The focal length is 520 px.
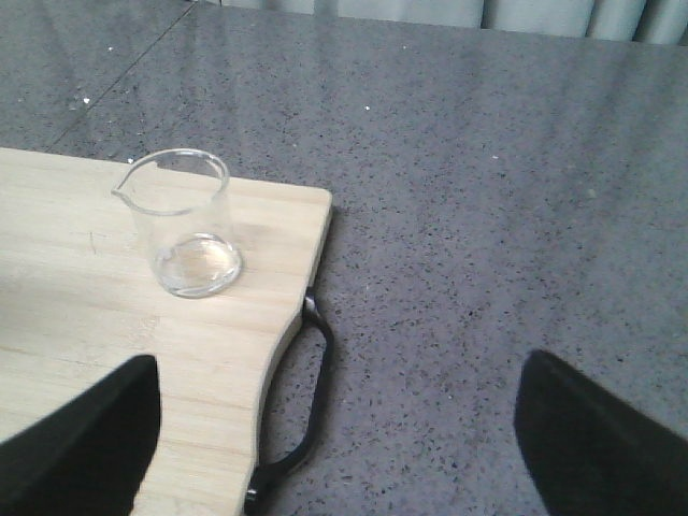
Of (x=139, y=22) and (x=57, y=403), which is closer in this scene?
(x=57, y=403)

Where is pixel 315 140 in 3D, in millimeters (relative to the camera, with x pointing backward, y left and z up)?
(-407, 25, 82)

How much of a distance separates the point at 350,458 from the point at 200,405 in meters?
0.069

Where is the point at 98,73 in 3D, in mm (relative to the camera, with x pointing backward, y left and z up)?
(-469, 221, 153)

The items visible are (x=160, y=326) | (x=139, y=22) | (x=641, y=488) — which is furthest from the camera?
(x=139, y=22)

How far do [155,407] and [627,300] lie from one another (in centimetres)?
27.4

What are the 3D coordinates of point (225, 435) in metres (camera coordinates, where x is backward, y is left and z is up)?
(-0.216, 0.050, -0.077)

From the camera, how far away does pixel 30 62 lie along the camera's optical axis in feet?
1.570

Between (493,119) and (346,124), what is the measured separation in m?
0.123

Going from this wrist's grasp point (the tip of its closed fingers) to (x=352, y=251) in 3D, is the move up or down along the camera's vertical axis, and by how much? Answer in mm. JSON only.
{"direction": "up", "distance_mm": 29}

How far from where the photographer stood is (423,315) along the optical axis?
287 mm

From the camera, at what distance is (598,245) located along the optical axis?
0.331 meters

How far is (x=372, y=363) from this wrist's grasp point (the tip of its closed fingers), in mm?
149

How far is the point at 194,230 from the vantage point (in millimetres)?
243

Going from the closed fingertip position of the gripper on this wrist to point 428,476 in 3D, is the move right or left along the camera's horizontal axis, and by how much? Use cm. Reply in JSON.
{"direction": "right", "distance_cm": 3.3}

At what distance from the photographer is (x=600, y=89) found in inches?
18.96

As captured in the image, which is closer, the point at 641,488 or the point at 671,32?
the point at 641,488

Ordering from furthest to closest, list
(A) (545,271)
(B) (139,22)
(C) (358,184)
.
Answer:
1. (B) (139,22)
2. (C) (358,184)
3. (A) (545,271)

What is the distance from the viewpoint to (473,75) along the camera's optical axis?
494 millimetres

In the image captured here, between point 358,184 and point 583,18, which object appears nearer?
point 358,184

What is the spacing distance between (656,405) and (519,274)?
9.5 centimetres

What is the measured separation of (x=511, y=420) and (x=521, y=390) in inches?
5.62

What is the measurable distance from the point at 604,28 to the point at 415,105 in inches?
10.35

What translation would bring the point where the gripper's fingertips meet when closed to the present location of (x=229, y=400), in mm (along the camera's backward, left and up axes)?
(-110, 52, -34)

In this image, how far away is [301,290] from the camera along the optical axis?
27.4cm

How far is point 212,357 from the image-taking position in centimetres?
24.3

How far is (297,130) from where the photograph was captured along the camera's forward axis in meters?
0.416
